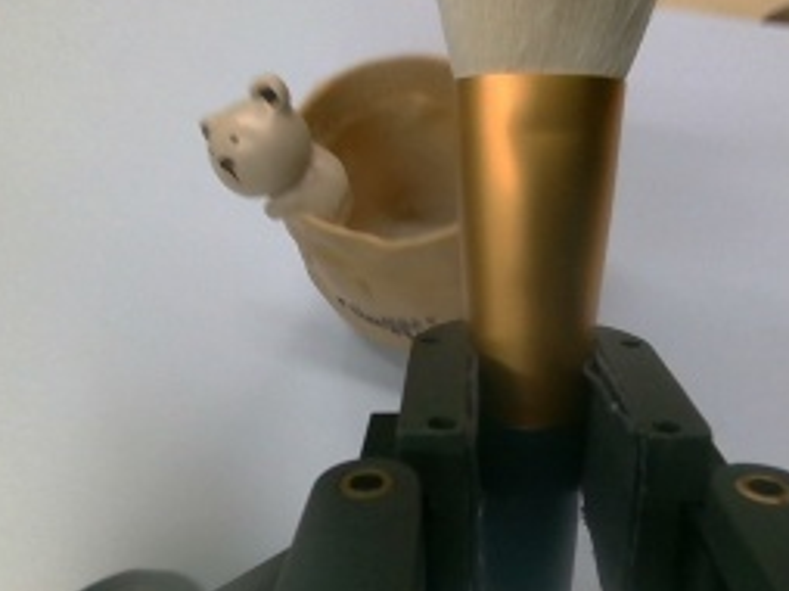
**Which image direction, right or left, takes a centred tool toward the gold ferrule?**
Right

**Which half of a mirrored copy of this photo contains the gold ferrule, left or right?**
Left

